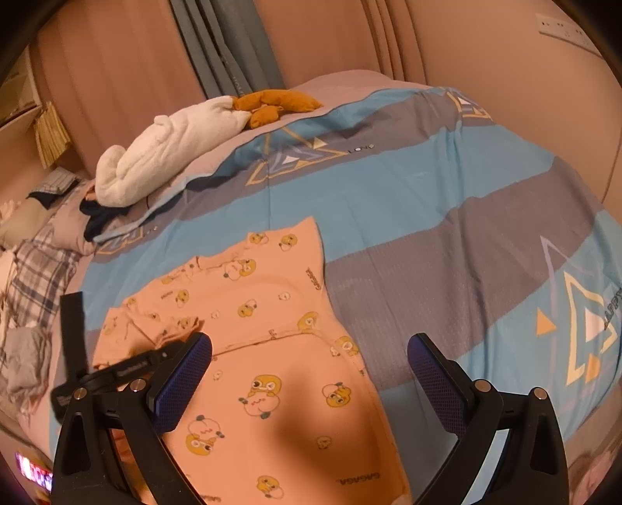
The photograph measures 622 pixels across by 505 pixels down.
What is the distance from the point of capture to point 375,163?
42.9 centimetres

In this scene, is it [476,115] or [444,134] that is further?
[476,115]

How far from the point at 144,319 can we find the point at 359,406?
0.342m

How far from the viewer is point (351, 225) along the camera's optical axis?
1.080ft

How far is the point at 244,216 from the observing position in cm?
43.1

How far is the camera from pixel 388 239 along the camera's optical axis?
29.2cm

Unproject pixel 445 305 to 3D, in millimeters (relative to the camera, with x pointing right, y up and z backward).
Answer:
(134, -38, -209)

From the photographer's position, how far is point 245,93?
1.017 m

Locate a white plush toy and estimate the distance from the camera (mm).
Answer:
[163, 148], 521 mm

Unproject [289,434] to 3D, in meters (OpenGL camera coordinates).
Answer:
(-0.019, -0.147, -0.174)

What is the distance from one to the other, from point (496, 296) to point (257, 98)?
826 millimetres

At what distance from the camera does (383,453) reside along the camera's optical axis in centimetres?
14.3

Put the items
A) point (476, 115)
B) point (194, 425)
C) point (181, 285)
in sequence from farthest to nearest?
point (476, 115), point (181, 285), point (194, 425)

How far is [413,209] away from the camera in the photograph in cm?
31.4

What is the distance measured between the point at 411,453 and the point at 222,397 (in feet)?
0.614

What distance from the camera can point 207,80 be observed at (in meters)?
0.918

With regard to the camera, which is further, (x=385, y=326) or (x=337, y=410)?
(x=385, y=326)

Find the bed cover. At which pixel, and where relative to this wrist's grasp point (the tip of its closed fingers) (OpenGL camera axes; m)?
(447, 218), offset (0.179, 0.101, -0.146)

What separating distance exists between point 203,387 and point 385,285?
0.754 feet
